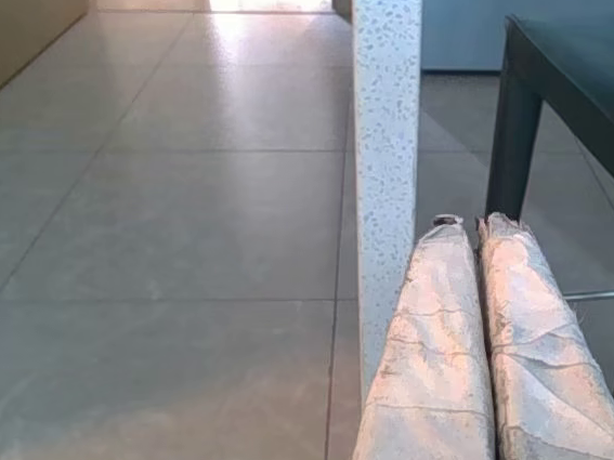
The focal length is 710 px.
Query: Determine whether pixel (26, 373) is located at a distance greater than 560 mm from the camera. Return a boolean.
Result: True
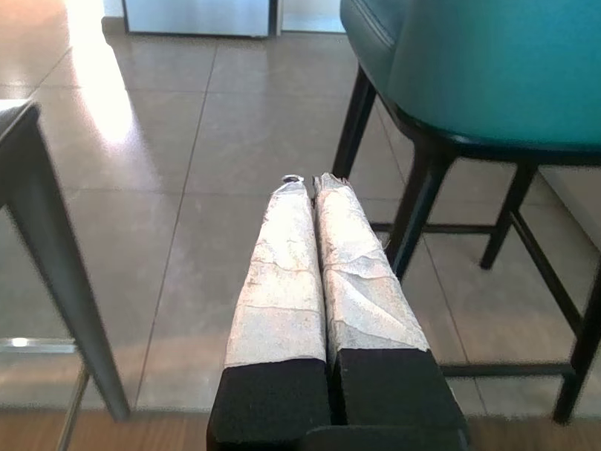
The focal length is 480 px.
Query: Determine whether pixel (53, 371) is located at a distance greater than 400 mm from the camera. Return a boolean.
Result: True
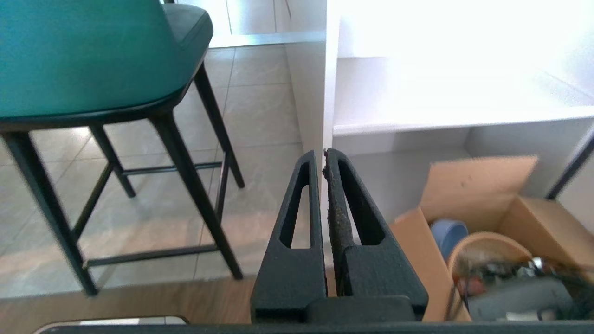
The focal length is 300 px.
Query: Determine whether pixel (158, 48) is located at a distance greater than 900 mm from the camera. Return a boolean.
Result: False
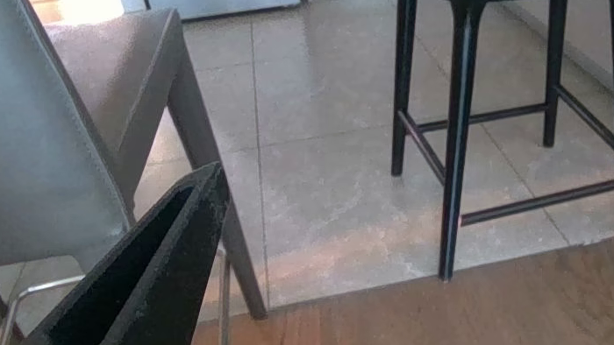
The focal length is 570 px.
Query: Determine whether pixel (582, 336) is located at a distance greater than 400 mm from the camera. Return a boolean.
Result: True
